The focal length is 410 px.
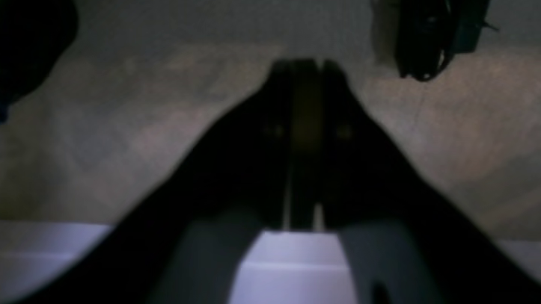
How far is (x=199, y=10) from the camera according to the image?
0.602 metres

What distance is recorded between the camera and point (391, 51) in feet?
2.035

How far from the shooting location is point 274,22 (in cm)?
60.4

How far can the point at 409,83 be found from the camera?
0.664 m

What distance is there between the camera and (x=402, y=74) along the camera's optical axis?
607 mm

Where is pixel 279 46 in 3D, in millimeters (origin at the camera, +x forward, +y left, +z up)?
(634, -15, 168)

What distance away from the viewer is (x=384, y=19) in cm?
58.2

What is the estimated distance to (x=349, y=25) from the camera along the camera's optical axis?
59.5cm

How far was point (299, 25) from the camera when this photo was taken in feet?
1.980

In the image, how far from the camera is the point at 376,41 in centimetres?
61.0
